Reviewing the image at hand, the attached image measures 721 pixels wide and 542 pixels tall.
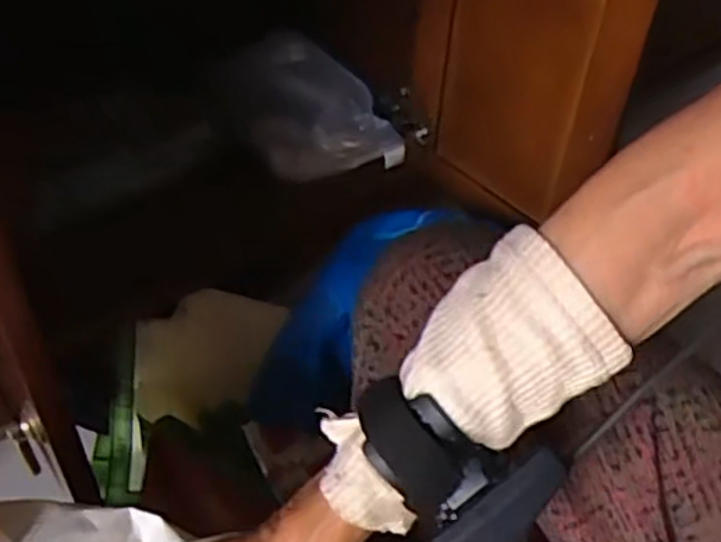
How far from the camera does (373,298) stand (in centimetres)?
43.4

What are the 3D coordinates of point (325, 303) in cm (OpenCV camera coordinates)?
(-3.6, 3.4, 84.5)

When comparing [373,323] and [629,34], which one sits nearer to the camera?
[373,323]

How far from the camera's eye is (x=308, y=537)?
0.325 metres

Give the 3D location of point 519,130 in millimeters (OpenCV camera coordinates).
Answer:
(180, -158, 907)

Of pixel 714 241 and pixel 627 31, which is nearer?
pixel 714 241

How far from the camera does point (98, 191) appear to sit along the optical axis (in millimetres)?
912

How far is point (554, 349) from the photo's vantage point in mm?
310

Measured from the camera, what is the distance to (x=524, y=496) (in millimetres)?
335

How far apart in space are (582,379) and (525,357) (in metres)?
0.030

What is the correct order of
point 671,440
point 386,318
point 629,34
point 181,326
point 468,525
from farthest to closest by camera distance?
point 181,326 → point 629,34 → point 386,318 → point 671,440 → point 468,525

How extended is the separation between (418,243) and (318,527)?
0.560 feet

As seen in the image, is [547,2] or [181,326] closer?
[547,2]

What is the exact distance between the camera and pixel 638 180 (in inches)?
11.64

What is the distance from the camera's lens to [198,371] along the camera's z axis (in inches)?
34.99

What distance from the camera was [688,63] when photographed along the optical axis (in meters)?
1.416

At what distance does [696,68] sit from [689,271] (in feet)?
4.184

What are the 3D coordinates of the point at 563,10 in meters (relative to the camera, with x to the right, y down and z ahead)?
(0.191, -0.244, 0.760)

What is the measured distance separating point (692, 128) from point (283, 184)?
75.0 centimetres

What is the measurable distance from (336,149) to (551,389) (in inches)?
29.52

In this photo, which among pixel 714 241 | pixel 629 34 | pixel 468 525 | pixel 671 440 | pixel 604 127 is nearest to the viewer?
pixel 714 241

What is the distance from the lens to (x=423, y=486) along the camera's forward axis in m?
0.353

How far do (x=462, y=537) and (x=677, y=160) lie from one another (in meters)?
0.174
